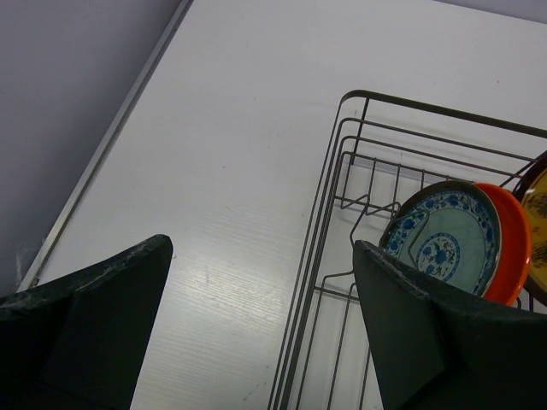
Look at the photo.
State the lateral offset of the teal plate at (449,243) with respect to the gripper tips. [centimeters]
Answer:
right 17.0
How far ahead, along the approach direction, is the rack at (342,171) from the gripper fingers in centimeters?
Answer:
22.9
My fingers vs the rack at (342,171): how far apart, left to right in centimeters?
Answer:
right 9.2
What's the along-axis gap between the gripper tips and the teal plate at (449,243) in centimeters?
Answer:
9.2
